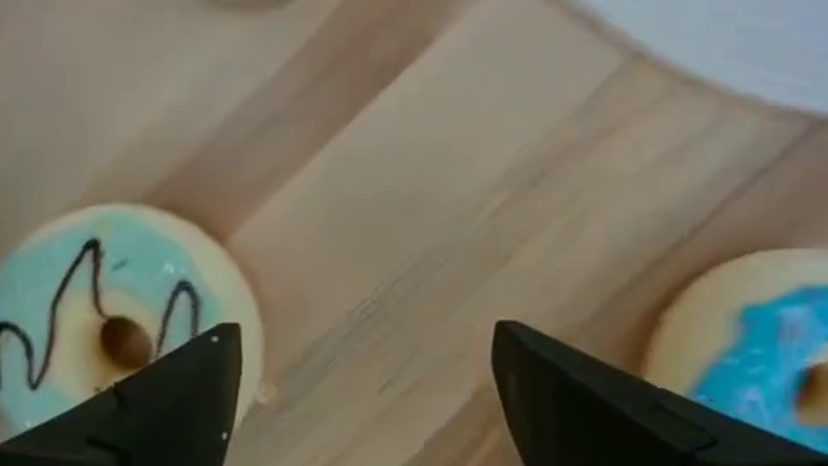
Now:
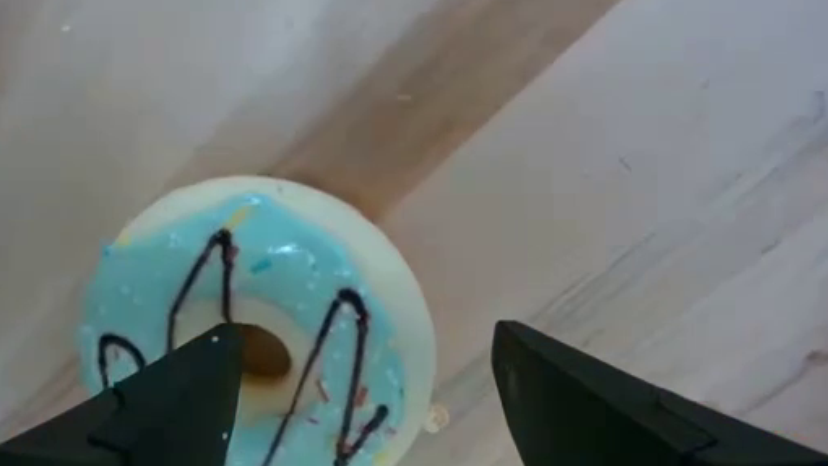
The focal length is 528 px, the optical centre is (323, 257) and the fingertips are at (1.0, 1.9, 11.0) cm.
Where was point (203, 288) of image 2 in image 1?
[78, 283]
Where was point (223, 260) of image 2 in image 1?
[93, 261]
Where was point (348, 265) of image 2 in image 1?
[186, 264]
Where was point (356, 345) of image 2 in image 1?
[191, 323]
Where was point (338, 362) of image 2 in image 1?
[178, 337]
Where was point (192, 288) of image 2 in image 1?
[69, 283]
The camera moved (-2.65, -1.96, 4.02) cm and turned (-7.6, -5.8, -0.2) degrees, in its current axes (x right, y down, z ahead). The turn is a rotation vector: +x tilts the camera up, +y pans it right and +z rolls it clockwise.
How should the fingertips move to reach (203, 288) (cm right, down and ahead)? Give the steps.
Match in image 1: (78, 283)
Lens distortion: small
Corrected for the turn = (78, 283) rotated by (7.6, 5.8, 0.2) degrees = (140, 212)
Disparity in y = 212 - 288 = -76 px
Pixels from centre = 212 - 257 = -45 px
Depth = (focal length * move down - pixels from centre * move ahead) / disparity = (528 * (-1.96) - (-45) * 4.02) / (-76) = (-1034.88 - (-180.9)) / (-76) = -853.98 / (-76) = 11.2 cm
Right of the camera = (x - centre x) * depth / focal length = (203 - 323) * 11.2 / 528 = -2.5 cm
Down from the camera = (y - centre y) * depth / focal length = (288 - 257) * 11.2 / 528 = 0.7 cm
Offset = (right, down, depth) - fingertips = (-2.5, 0.7, 11.2) - (1.0, 1.9, 11.0) = (-3.5, -1.2, 0.2) cm
Between the fingers? maybe
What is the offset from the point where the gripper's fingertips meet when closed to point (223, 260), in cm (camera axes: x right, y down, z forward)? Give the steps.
Match in image 1: (93, 261)
Lens distortion: small
Corrected for the turn = (93, 261) rotated by (7.6, 5.8, 0.2) degrees = (153, 191)
Disparity in x = 153 - 223 = -70 px
Pixels from centre = 153 - 323 = -170 px
Depth = (focal length * move right - pixels from centre * move ahead) / disparity = (528 * (-2.65) - (-170) * 4.02) / (-70) = (-1399.2 - (-683.4)) / (-70) = -715.8 / (-70) = 10.2 cm
Right of the camera = (x - centre x) * depth / focal length = (223 - 323) * 10.2 / 528 = -1.9 cm
Down from the camera = (y - centre y) * depth / focal length = (260 - 257) * 10.2 / 528 = 0.1 cm
Offset = (right, down, depth) - fingertips = (-1.9, 0.1, 10.2) - (1.0, 1.9, 11.0) = (-2.9, -1.8, -0.8) cm
Between the fingers? no
